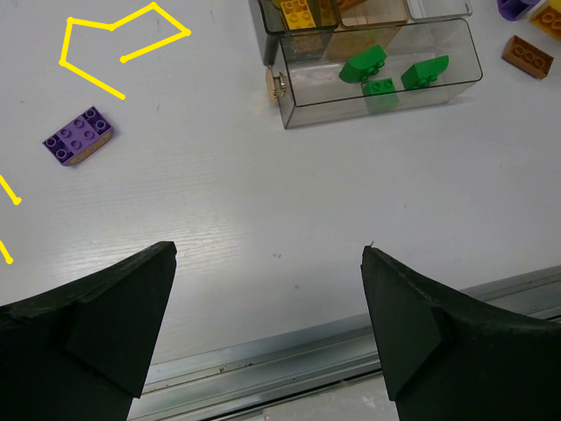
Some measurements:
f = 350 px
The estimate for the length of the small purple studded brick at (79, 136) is 6.1 cm.
